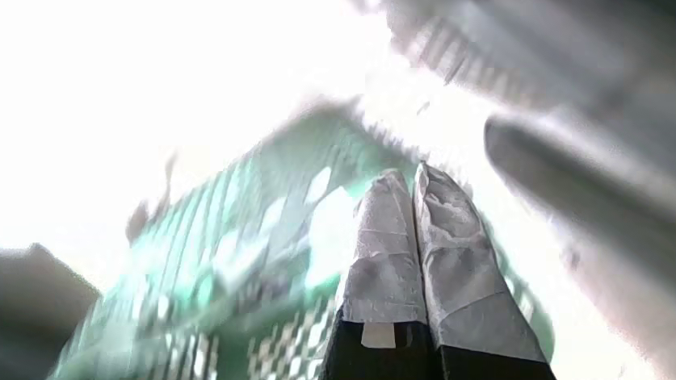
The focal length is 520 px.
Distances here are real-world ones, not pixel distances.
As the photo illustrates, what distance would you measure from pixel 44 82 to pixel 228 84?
0.623 ft

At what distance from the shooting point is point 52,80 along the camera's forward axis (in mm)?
567

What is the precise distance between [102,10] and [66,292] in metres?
0.337

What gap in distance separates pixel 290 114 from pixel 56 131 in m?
0.253

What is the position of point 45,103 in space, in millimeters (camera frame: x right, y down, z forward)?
(-311, -92, 573)

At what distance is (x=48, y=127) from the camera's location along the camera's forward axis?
58.2 centimetres

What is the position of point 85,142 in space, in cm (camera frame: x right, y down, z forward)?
(-27.8, -5.2, 59.2)

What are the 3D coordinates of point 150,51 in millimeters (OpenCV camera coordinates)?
(-196, -146, 564)

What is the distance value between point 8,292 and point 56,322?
2.52 inches

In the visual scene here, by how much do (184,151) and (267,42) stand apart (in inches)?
6.12

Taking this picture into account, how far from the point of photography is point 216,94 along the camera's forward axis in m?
0.586

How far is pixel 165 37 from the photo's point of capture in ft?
1.837

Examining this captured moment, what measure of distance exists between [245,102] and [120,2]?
0.158 m

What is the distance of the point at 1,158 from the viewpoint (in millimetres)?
587

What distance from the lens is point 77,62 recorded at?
22.18 inches

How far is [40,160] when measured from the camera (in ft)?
1.945

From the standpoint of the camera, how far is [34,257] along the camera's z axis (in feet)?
2.068

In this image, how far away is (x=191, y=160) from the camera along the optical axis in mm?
609
